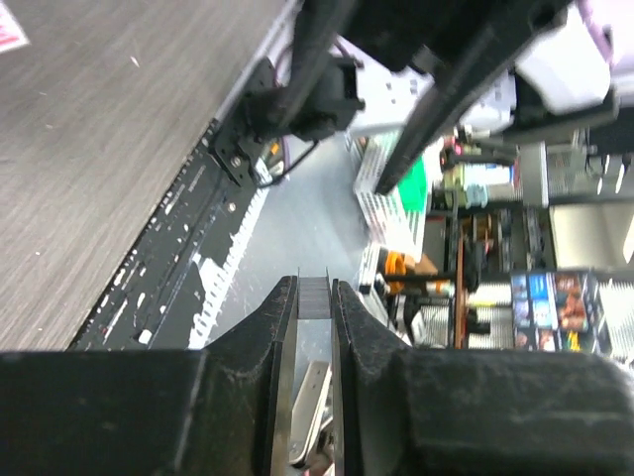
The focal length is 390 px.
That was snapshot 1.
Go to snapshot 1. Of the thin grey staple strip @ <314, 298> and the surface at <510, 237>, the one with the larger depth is the surface at <510, 237>.
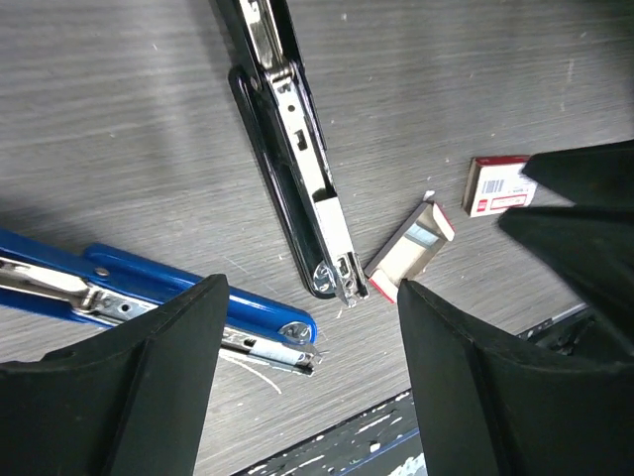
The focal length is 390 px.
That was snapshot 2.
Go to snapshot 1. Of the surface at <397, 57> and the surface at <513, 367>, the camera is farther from the surface at <397, 57>.
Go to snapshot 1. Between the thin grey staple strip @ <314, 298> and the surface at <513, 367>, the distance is 11.2 cm.
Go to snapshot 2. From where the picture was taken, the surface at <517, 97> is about 28.3 cm away.
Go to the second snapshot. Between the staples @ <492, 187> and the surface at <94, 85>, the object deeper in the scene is the staples @ <492, 187>.
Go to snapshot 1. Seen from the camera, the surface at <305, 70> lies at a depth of 13.6 cm.
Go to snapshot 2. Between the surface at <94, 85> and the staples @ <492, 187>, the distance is 26.1 cm.
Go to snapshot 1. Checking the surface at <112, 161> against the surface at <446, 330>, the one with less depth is the surface at <112, 161>.
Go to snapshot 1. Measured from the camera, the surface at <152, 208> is 36.4 cm away.
